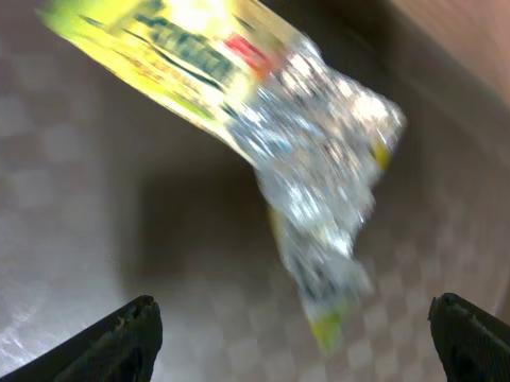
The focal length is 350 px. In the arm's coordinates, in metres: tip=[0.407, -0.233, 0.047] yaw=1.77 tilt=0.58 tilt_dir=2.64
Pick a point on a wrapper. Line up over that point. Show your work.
Wrapper: pixel (217, 58)
Going straight down, the gripper lands at: (242, 269)
Gap right in the picture: about -0.014 m
Gap up in the picture: about 0.081 m
Picture right, in the arm's axes = (cos(yaw), sin(yaw)) = (cos(1.77), sin(1.77)) = (-0.198, 0.980)
Picture up, in the arm's axes = (-sin(yaw), cos(yaw)) = (-0.980, -0.198)
Move = gap right * picture right + gap up * picture up = -0.014 * (-0.198, 0.980) + 0.081 * (-0.980, -0.198) = (-0.077, -0.030) m
Goal = tip + move = (0.407, -0.233) + (-0.077, -0.030) = (0.330, -0.263) m
Length of the move = sqrt((-0.077)^2 + (-0.030)^2) = 0.083 m
Lined up already (within 0.02 m)? 0.083 >= 0.02, so no
